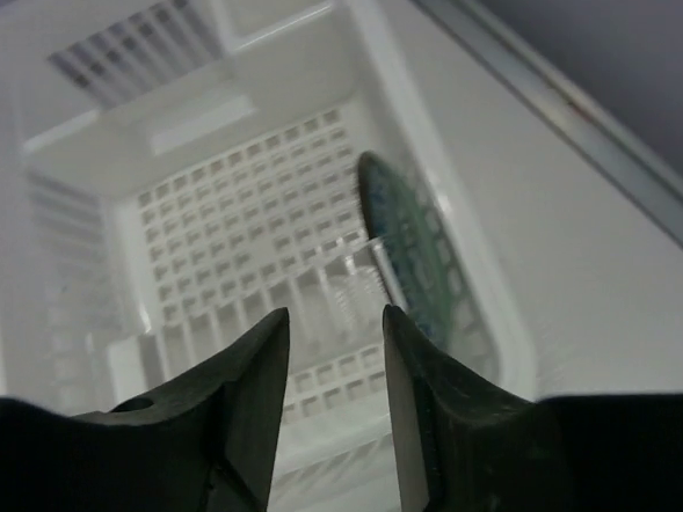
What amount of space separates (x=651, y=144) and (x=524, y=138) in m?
0.104

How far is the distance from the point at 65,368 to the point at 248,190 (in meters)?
0.204

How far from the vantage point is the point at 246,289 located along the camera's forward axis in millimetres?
401

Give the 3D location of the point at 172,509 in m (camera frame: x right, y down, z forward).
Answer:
(-0.023, 0.034, 0.061)

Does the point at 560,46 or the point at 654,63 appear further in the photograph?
the point at 560,46

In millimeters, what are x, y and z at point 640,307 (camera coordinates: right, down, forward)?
(227, 39, 338)

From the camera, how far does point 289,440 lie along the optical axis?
14.26 inches

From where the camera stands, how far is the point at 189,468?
0.199 ft

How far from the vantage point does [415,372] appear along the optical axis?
90mm

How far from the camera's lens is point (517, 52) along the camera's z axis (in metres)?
0.419

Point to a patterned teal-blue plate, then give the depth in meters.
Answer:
(414, 250), 0.297 meters

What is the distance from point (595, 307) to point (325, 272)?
215mm

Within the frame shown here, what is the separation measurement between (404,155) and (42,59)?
307 millimetres

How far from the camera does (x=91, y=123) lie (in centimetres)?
37.6

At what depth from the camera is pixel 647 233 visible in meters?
0.350

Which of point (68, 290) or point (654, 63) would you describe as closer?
point (654, 63)

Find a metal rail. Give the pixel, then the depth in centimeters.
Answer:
(559, 105), 39.8 centimeters

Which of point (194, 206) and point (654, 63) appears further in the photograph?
point (194, 206)

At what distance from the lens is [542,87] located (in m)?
0.405
